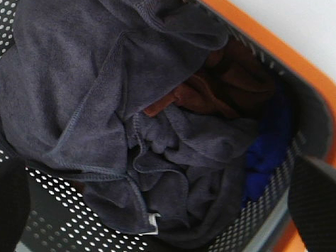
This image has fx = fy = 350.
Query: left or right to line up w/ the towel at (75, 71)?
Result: left
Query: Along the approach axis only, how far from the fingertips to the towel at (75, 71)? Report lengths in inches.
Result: about 9.6 in
